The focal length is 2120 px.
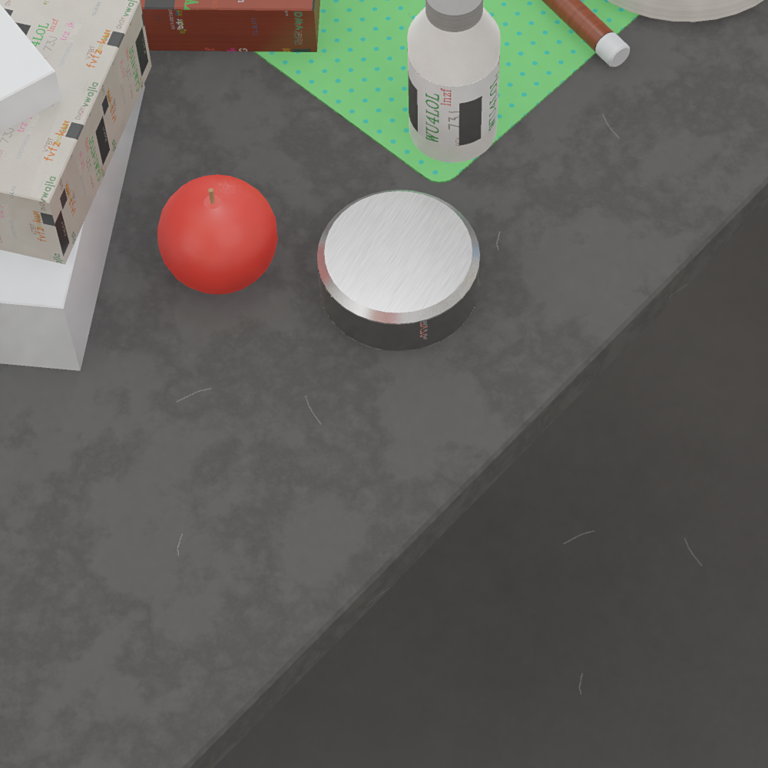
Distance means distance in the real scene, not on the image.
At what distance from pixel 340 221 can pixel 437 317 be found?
7.6cm

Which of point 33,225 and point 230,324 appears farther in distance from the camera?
point 230,324

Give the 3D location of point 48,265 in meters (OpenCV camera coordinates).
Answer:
(-0.170, -0.060, 1.073)

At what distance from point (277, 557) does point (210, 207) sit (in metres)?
0.185

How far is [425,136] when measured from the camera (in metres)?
1.164

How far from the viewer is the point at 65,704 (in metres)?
1.014

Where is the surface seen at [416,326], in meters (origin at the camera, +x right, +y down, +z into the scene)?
(0.017, -0.029, 1.090)

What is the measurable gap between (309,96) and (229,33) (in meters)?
0.058

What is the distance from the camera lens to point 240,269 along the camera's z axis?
3.606 ft

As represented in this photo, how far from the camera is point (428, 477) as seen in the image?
1074 mm

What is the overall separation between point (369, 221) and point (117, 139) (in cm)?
13.9

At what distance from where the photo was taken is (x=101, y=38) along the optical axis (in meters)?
1.081

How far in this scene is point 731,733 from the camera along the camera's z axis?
5.846ft

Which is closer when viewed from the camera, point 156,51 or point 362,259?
point 362,259

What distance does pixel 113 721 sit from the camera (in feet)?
3.309

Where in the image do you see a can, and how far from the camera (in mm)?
[398, 270], 1098 mm

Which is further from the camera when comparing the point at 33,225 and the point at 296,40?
the point at 296,40

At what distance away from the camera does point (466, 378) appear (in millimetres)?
1104
